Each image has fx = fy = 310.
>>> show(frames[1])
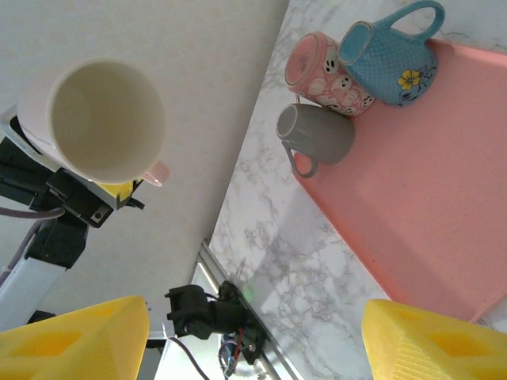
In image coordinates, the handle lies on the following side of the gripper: right.
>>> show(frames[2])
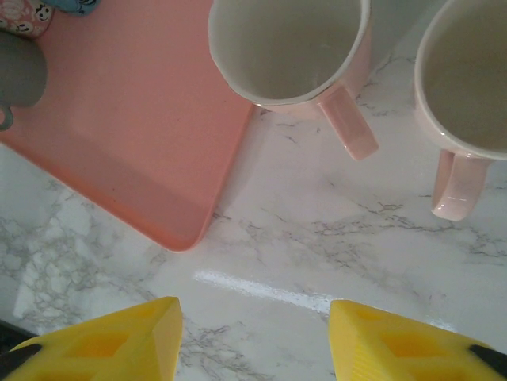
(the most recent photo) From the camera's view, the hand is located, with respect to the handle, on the left.
